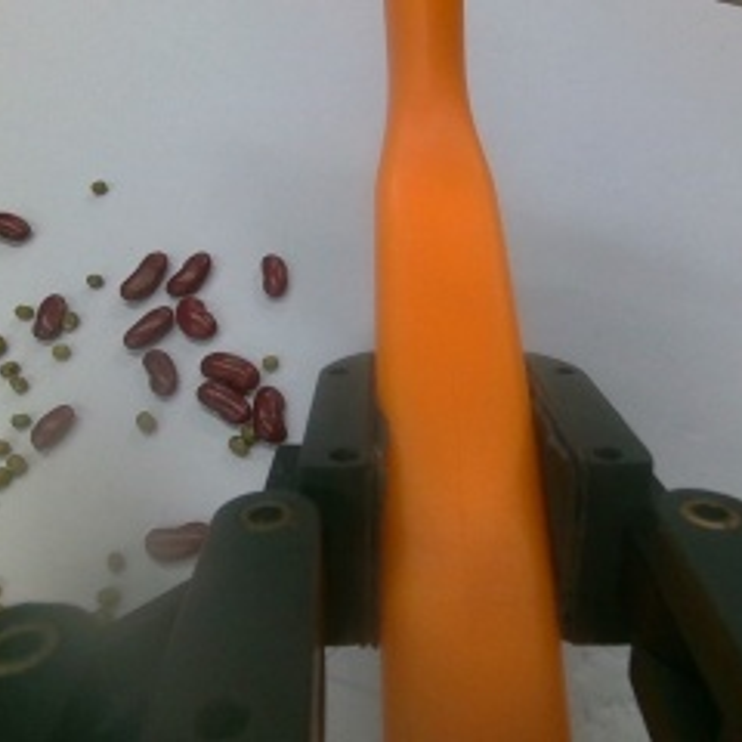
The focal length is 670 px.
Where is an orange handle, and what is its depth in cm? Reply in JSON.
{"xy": [471, 629], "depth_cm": 7.4}
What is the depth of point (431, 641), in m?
0.074
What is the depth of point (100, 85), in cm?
24.1
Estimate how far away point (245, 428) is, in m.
0.168
